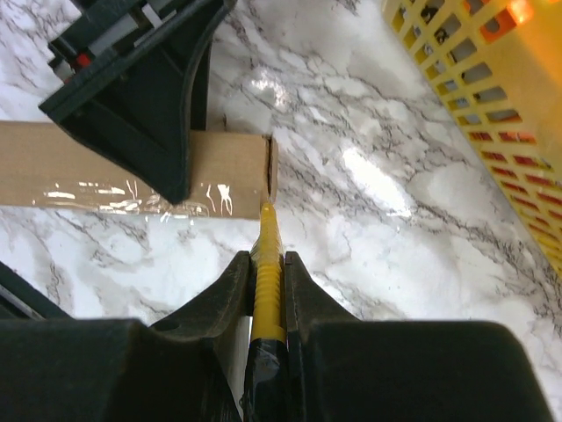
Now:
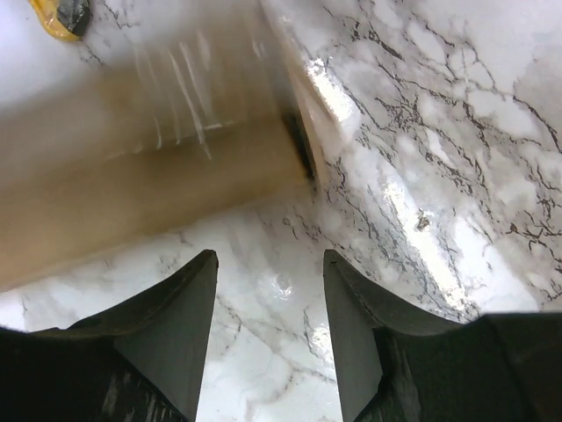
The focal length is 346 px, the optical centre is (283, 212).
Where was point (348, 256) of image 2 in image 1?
[289, 193]
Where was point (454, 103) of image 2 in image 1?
[318, 88]
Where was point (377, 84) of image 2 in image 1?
[273, 90]
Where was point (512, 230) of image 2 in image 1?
[374, 149]
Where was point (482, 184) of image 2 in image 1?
[349, 128]
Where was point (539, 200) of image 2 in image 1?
[382, 128]
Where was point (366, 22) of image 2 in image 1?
[255, 57]
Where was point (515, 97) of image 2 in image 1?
[349, 75]
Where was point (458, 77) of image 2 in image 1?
[316, 73]
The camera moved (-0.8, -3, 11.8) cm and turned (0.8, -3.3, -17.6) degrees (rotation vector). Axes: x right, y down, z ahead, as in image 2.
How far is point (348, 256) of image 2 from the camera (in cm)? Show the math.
Match in image 1: (289, 193)
Lens distortion: small
Without the rotation = (289, 193) rotated by (-0.8, 3.3, 17.6) degrees = (313, 203)
Disparity in y = 203 - 256 = -53 px
Pixels from centre = 203 - 212 = -9 px
Depth = (focal length * move down - pixels from centre * move ahead) / disparity = (346 * (-3) - (-9) * 11.8) / (-53) = (-1038 - (-106.2)) / (-53) = -931.8 / (-53) = 17.6 cm
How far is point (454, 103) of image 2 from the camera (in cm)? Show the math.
Match in image 1: (318, 88)
Lens distortion: small
Without the rotation = (318, 88) rotated by (-0.8, 3.3, 17.6) degrees = (373, 112)
Disparity in x = 373 - 454 = -81 px
Pixels from centre = 373 - 283 = 90 px
Depth = (focal length * move right - pixels from centre * move ahead) / disparity = (346 * (-0.8) - 90 * 11.8) / (-81) = (-276.8 - 1062) / (-81) = -1338.8 / (-81) = 16.5 cm
